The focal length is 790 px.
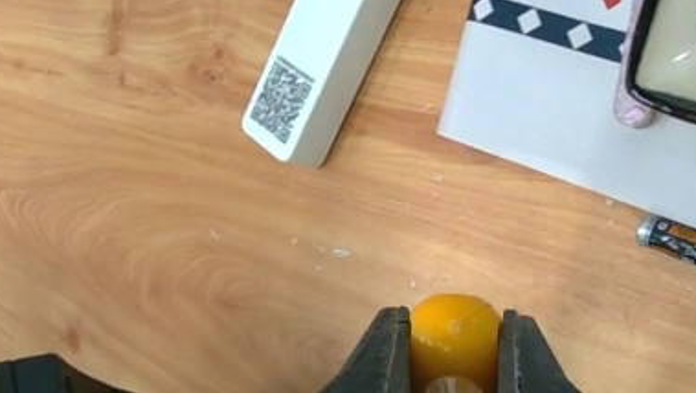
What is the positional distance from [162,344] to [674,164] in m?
0.261

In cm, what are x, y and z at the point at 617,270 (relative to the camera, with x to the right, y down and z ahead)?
(8.5, 2.3, 23.9)

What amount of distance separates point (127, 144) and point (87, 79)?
59mm

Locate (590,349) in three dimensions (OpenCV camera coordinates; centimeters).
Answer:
(7.7, 4.9, 24.1)

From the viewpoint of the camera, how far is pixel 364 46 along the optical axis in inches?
12.21

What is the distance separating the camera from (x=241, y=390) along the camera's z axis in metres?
0.348

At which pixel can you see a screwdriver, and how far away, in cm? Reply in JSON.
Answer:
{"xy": [454, 331], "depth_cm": 13.0}

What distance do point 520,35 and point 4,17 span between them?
0.390 metres

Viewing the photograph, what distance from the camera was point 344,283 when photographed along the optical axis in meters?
0.315

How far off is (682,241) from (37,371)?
0.189 meters

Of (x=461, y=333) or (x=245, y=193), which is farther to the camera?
(x=245, y=193)

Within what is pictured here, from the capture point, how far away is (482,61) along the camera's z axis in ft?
0.890

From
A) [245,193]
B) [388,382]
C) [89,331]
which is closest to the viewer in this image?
[388,382]

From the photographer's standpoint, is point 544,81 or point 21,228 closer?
point 544,81

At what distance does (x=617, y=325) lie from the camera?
236 mm

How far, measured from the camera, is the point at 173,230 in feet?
1.294

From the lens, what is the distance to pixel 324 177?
0.329m

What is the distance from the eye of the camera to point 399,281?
29.7cm
